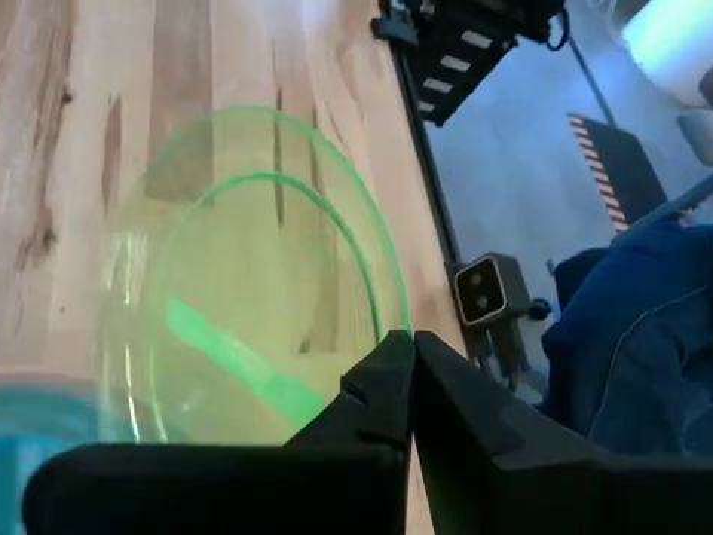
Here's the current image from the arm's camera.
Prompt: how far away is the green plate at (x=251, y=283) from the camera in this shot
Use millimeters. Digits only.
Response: 310

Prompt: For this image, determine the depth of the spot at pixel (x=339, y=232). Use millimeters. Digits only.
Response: 363

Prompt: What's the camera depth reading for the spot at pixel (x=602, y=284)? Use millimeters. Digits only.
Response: 674

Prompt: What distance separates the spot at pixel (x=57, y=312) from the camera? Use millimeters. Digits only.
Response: 250

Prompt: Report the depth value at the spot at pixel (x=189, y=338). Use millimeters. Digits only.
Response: 275

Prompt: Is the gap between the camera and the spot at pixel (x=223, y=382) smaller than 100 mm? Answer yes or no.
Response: no

